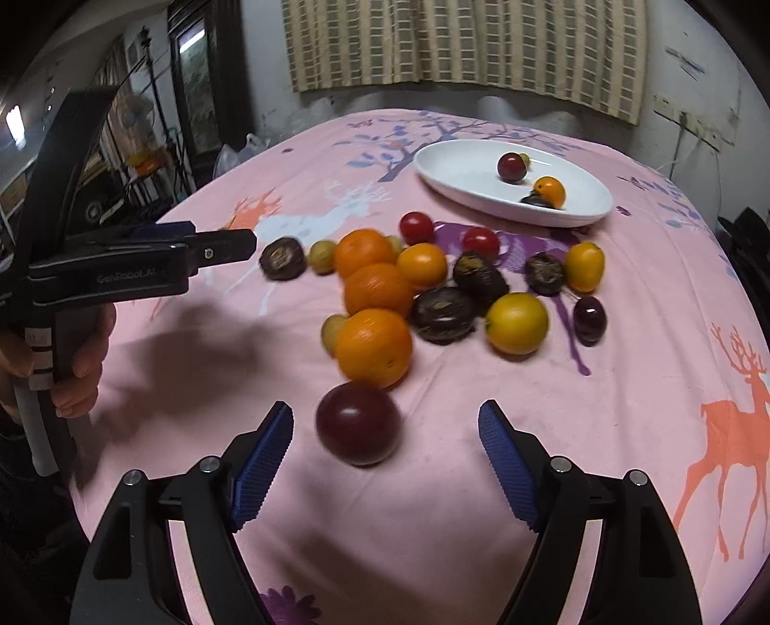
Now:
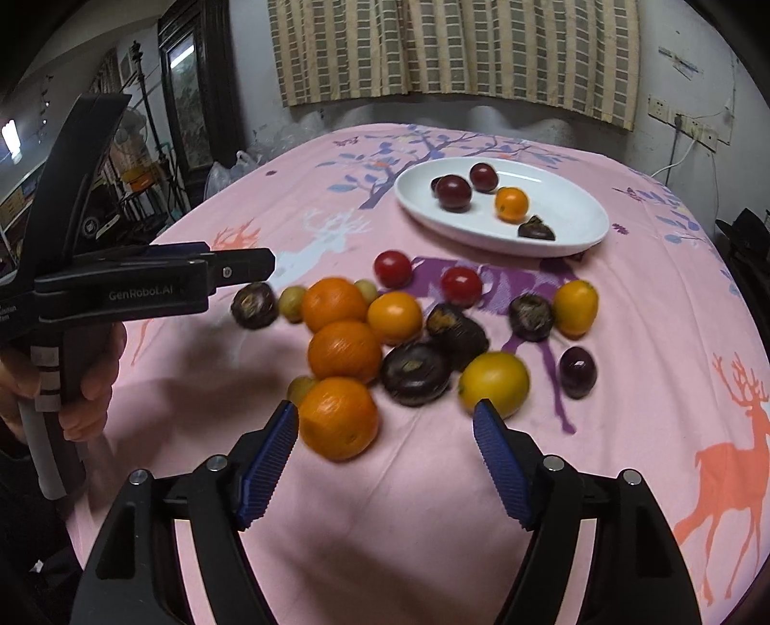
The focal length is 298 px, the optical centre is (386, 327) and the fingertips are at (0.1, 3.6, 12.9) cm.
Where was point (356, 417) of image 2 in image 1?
[395, 342]
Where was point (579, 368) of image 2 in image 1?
[591, 315]
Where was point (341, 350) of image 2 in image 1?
[378, 286]
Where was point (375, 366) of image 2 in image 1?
[408, 303]
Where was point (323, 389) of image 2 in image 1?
[362, 317]
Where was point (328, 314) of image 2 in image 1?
[362, 259]
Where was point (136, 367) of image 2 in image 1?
[149, 329]
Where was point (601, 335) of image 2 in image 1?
[608, 294]
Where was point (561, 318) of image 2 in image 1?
[572, 276]
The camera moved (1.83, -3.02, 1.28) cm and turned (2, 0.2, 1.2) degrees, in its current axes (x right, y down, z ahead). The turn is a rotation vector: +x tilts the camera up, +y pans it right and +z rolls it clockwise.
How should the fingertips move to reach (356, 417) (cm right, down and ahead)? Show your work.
Match in image 1: (395, 342)
Lens distortion: small
Corrected for the turn = (395, 342) rotated by (-2, -0.2, -1.2) degrees = (394, 352)
Parallax in y = 352 − 417 = -65 px
Pixels from centre = 352 − 327 = 25 px
Depth = (focal length × move down − pixels from centre × move ahead) / parallax = (298 × (-3.02) − 25 × 1.28) / (-65) = (-899.96 − 32) / (-65) = -931.96 / (-65) = 14.3 cm
Right of the camera ≈ -1.5 cm
Down from the camera ≈ 4.5 cm
Offset = (right, down, depth) − fingertips = (-1.5, 4.5, 14.3) − (0.1, 3.6, 12.9) = (-1.6, 0.9, 1.4) cm
Would the fingertips close on that exact spot? maybe
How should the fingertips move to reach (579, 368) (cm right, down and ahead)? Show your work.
Match in image 1: (591, 315)
Lens distortion: too large to triangulate
Estimated depth ≈ 14.8 cm
Right of the camera ≈ 11.4 cm
Down from the camera ≈ 2.5 cm
Offset = (right, down, depth) − fingertips = (11.4, 2.5, 14.8) − (0.1, 3.6, 12.9) = (11.3, -1.1, 1.9) cm
Would the fingertips close on that exact spot? no
